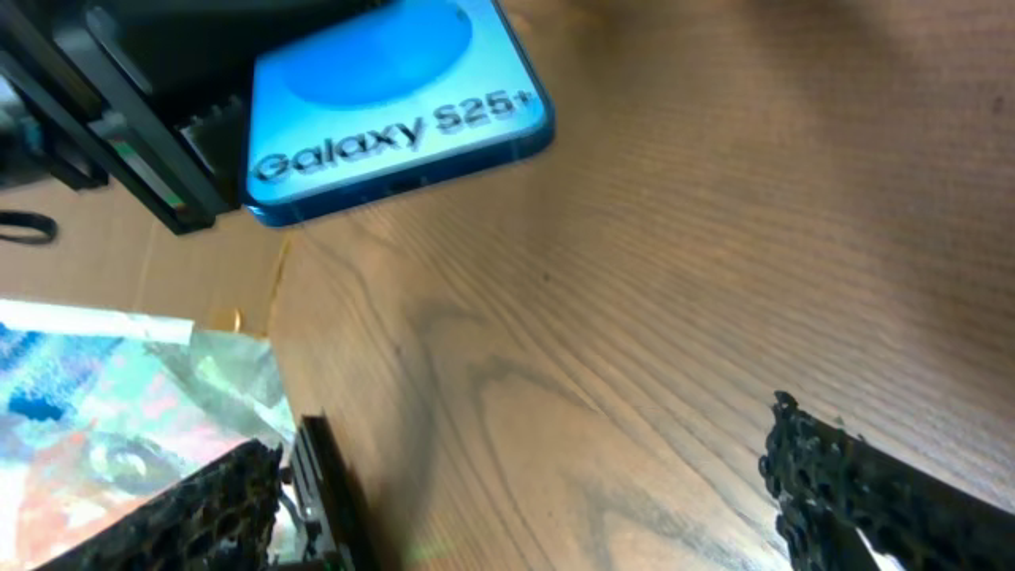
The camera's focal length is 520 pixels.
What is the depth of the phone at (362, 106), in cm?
12.5
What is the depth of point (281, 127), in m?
0.123
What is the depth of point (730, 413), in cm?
17.8
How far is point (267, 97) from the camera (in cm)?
13.1
